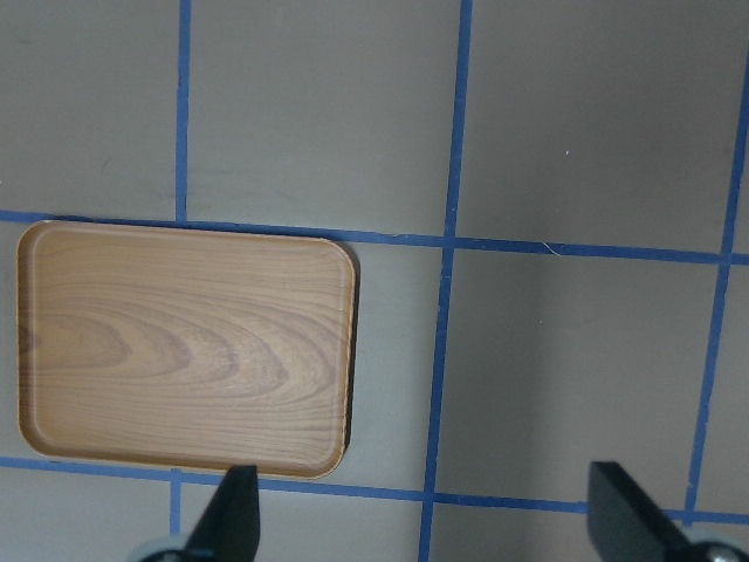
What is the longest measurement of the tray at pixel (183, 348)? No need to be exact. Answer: Best guess, 0.31 m.
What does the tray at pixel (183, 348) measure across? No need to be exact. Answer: 0.22 m, roughly.
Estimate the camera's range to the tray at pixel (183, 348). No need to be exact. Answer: The tray at pixel (183, 348) sits about 0.50 m away.
